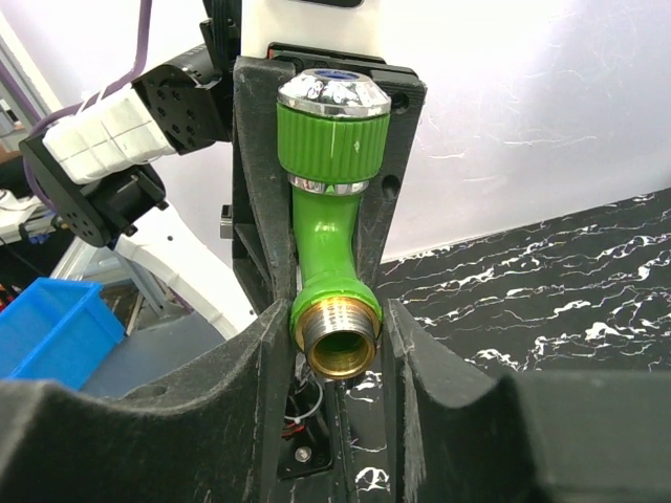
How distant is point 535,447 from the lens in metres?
0.031

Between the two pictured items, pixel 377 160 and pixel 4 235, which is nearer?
pixel 377 160

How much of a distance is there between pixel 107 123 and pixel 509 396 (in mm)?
391

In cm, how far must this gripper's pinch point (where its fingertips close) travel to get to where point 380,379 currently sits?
49.6

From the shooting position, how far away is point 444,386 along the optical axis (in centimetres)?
7.4

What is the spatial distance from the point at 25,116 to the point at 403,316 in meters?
0.702

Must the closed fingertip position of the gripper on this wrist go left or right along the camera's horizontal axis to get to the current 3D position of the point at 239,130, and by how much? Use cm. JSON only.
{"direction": "left", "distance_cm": 3.6}

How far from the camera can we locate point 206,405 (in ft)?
0.211

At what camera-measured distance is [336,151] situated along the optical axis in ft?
0.478

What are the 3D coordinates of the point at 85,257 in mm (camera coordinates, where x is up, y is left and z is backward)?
(-13, 557, -1041)

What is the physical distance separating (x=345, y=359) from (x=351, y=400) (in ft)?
1.636

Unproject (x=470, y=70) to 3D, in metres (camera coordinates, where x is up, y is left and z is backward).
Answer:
(0.273, -0.204, -0.676)

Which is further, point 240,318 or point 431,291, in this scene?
point 431,291

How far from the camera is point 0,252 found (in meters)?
1.317

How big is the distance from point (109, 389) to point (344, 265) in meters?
0.717

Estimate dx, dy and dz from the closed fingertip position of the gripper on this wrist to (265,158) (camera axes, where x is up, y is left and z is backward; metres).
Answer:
(0.054, 0.026, -0.024)

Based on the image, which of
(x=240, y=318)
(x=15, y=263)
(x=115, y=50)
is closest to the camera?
(x=240, y=318)

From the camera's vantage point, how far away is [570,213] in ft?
2.570

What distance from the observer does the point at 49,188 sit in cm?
44.9

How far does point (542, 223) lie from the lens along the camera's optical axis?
2.568 ft

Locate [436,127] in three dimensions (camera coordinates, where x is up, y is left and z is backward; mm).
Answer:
(201, -165, -729)

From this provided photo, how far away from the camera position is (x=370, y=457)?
0.534 metres

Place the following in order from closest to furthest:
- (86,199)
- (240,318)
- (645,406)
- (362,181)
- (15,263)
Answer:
(645,406) < (362,181) < (86,199) < (240,318) < (15,263)

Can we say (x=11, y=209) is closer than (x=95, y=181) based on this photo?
No

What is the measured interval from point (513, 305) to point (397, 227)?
0.263 m

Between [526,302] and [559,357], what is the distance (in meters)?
0.107

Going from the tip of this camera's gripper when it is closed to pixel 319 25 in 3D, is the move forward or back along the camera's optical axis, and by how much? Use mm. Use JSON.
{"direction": "forward", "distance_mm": 29}
